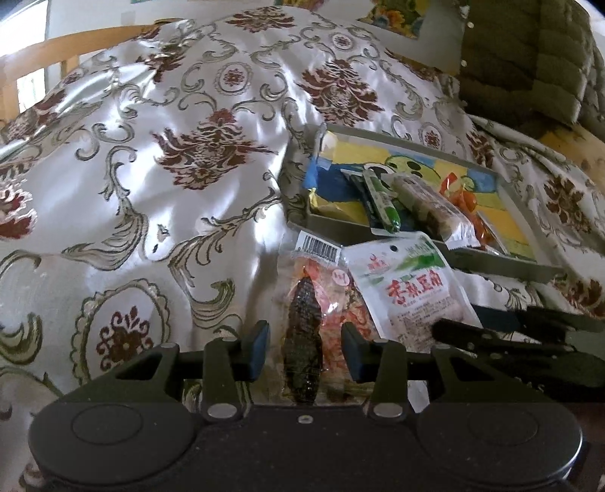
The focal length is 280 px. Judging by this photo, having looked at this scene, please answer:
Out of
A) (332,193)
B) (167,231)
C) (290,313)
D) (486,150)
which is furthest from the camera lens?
(486,150)

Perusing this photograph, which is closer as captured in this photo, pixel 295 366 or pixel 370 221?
pixel 295 366

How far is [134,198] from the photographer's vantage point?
0.222 m

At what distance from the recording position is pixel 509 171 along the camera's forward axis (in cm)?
47.9

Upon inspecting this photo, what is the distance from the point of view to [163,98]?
36.9 cm

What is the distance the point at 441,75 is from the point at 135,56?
0.889 m

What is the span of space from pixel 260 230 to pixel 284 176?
0.127 meters

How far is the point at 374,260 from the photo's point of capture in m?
0.217

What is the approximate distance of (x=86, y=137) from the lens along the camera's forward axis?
0.197 metres

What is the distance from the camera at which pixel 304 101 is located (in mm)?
426

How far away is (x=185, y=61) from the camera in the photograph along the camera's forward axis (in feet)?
1.297

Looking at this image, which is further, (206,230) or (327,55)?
(327,55)

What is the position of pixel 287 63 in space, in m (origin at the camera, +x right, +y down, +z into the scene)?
(-0.035, -0.370, 0.436)

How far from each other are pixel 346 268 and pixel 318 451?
166mm

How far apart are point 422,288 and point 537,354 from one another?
108 millimetres

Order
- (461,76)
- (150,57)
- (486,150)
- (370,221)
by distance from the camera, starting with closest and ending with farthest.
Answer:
(370,221), (150,57), (486,150), (461,76)

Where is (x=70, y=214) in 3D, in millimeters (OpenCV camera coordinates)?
(-187, -37, 165)

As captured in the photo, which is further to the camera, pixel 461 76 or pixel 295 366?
pixel 461 76

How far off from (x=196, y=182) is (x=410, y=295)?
0.238 meters

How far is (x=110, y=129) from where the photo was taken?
0.767 feet

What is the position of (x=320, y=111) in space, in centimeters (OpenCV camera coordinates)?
(2.5, -25.7, 43.8)

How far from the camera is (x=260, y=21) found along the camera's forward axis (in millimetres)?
475

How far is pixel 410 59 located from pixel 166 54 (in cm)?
80.4
